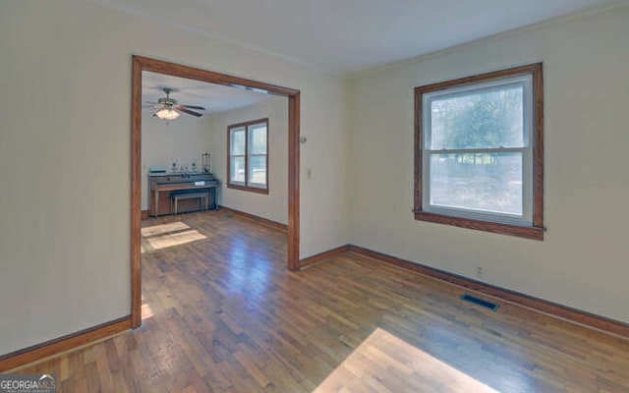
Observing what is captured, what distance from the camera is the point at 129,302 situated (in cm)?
236

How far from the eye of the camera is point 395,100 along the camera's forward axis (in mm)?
3660

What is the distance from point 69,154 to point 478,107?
3620 millimetres

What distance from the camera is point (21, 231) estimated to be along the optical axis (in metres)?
1.93

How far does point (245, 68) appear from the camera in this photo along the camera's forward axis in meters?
3.00

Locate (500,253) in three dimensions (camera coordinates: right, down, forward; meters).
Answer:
(1.83, 0.57, 2.89)

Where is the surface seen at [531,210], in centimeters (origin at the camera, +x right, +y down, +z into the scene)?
(200, 13, 271)

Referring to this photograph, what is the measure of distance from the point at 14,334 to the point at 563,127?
4.38m

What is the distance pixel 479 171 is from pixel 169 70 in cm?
311

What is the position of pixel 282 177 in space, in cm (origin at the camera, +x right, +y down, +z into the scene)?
(-62, -37, 572)

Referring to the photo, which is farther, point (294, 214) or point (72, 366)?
point (294, 214)

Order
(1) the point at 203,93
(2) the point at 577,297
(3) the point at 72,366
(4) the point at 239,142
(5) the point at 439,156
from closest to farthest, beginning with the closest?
(3) the point at 72,366
(2) the point at 577,297
(5) the point at 439,156
(1) the point at 203,93
(4) the point at 239,142

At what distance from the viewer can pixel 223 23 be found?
2.51m

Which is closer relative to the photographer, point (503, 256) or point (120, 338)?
point (120, 338)

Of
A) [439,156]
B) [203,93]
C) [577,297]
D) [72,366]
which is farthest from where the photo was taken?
[203,93]

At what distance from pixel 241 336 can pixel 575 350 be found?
2.44 meters

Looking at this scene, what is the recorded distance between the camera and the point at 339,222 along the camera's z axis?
425 centimetres

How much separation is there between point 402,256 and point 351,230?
0.90 metres

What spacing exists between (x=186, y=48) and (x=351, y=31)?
149 cm

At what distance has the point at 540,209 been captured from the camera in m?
2.63

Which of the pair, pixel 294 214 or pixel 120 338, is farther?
pixel 294 214

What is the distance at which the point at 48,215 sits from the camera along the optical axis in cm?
202

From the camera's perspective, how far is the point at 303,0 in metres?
2.17
